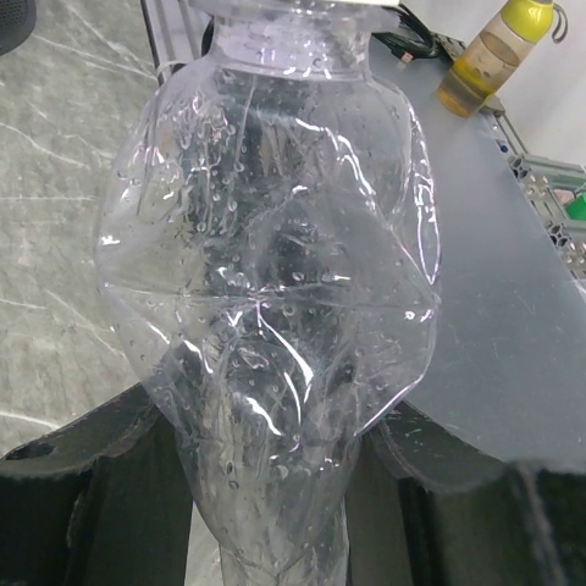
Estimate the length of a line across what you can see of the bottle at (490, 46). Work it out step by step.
True size ≈ 6.9 cm
Opposite edges: (477, 35), (515, 67)
Size in pixels = √((515 - 477)² + (67 - 35)²) = 50 px
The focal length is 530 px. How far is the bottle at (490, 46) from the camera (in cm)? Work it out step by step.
Distance = focal length · true size / size in pixels = 530 · 6.9 / 50 = 73.1 cm
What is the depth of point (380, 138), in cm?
8.7
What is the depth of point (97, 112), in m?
0.475
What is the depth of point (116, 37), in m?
0.539
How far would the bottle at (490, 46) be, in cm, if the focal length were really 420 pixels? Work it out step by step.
Distance = focal length · true size / size in pixels = 420 · 6.9 / 50 = 58.0 cm
